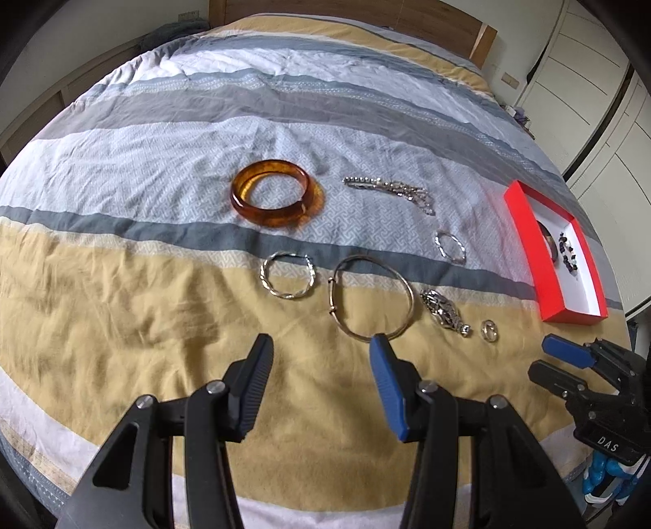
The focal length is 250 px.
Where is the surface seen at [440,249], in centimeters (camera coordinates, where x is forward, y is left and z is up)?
(21.3, -11.0, 2.3)

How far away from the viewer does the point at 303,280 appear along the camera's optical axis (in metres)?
0.177

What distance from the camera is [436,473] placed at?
0.041m

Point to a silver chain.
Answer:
(390, 189)

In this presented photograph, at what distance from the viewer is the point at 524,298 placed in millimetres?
213

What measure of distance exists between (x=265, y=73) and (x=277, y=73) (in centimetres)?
2.6

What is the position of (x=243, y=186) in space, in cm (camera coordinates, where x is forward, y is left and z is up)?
(20.9, 7.1, 7.9)

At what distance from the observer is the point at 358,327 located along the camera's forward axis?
0.544 feet

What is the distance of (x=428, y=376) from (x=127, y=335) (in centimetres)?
21.4

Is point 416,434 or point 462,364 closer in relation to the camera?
point 416,434

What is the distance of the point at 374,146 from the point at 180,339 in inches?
11.29

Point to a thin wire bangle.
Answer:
(370,296)

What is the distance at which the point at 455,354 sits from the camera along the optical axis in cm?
16.5

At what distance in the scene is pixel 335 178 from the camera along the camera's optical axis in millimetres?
233

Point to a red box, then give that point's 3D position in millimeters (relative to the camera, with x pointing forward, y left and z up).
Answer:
(529,236), at (239, -268, 49)

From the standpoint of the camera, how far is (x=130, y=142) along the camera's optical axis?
225mm

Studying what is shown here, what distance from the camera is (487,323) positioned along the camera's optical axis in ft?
0.613

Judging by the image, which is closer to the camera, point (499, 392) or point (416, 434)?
point (416, 434)

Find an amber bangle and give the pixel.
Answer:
(274, 191)

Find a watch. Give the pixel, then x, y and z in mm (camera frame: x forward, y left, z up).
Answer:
(443, 311), at (182, -96, -30)

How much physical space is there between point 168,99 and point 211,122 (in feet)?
0.568
